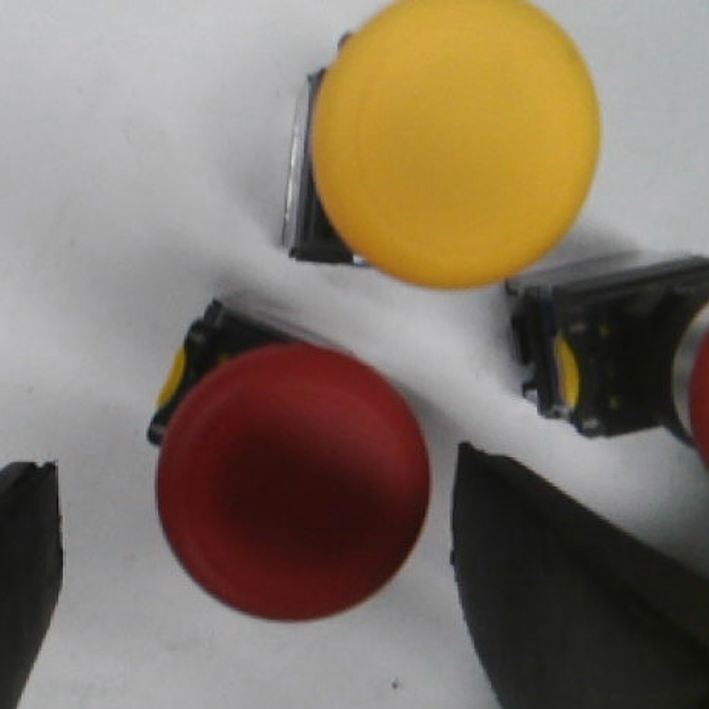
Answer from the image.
Edge to edge, the red button at 293,481 spans 38 mm.
The 3D distance between the yellow button at 458,141 and the red button at 293,481 comes to 50 mm.
The distance between the lens and the yellow button at 458,141 is 99 mm.
